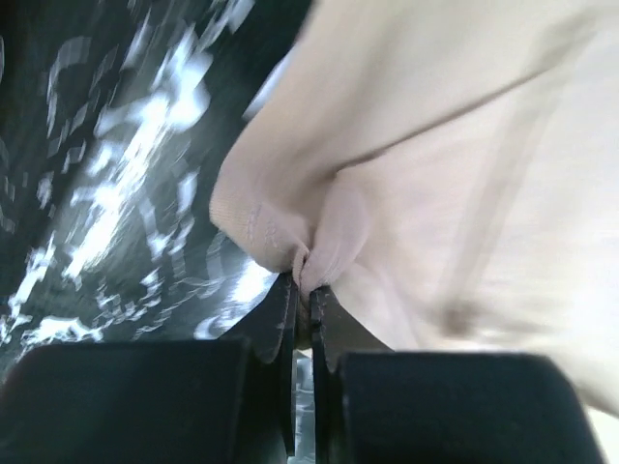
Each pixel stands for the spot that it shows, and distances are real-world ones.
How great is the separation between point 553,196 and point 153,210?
0.715 feet

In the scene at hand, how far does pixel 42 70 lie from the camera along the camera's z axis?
16.4 centimetres

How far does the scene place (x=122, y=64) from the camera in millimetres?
168

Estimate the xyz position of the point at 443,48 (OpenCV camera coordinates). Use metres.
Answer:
(0.064, -0.090, 0.180)

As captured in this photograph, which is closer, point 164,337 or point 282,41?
point 282,41

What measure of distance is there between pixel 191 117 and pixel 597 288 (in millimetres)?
253

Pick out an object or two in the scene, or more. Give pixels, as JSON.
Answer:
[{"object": "tan cloth", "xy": [291, 233]}]

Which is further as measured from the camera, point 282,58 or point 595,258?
point 595,258

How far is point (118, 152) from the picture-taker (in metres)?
0.179

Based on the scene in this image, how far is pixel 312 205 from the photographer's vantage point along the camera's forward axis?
0.623ft

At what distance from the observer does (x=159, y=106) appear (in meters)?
0.176

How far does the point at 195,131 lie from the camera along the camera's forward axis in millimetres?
181

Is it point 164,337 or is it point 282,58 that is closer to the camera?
point 282,58

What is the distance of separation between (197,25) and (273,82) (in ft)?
0.134

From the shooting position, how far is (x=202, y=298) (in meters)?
0.207

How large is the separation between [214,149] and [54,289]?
0.111 m

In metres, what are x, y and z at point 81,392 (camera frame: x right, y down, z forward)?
(-0.020, 0.013, 0.032)

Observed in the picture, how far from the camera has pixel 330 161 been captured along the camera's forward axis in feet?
0.625
